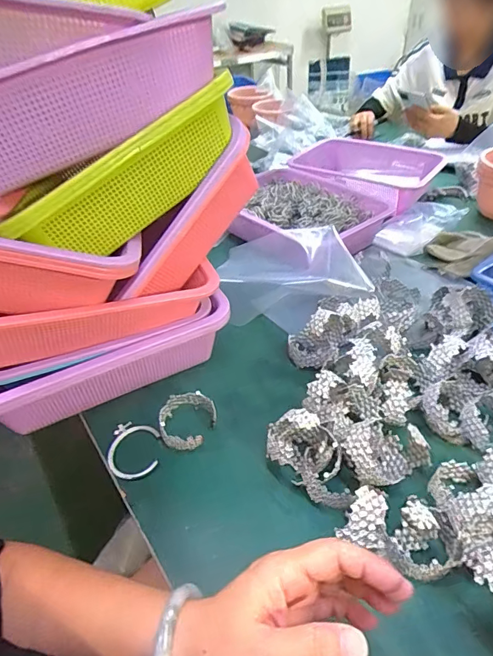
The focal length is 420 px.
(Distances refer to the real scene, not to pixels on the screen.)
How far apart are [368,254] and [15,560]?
0.674 metres

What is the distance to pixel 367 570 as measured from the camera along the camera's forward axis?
243mm

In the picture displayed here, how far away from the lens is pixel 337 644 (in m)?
0.218

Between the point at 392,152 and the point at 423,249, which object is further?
the point at 392,152

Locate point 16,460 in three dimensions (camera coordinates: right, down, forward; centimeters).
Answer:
(-73.3, 42.4, 134.3)

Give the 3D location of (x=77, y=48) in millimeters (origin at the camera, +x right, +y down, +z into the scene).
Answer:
(-122, -202, 300)

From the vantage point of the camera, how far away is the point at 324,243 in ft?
2.091

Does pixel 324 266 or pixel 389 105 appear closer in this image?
pixel 324 266

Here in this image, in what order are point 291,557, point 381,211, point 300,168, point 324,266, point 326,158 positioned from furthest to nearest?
point 326,158 → point 300,168 → point 381,211 → point 324,266 → point 291,557

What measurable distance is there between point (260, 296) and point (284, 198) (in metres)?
0.215

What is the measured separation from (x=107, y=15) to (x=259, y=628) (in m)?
0.396

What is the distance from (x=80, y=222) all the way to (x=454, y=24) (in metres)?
1.490

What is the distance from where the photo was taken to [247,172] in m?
0.445

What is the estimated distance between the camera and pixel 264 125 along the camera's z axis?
1.139 metres

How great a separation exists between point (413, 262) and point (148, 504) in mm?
575

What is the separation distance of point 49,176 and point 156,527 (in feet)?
1.076

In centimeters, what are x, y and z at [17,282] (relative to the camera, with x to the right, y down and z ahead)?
(-20.1, -4.0, 36.7)

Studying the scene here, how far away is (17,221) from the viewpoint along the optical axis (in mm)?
338

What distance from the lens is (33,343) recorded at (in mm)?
419

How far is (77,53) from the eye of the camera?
11.93 inches

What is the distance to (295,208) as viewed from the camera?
2.427ft

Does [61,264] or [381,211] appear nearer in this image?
[61,264]

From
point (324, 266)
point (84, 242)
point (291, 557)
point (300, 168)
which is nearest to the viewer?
point (291, 557)
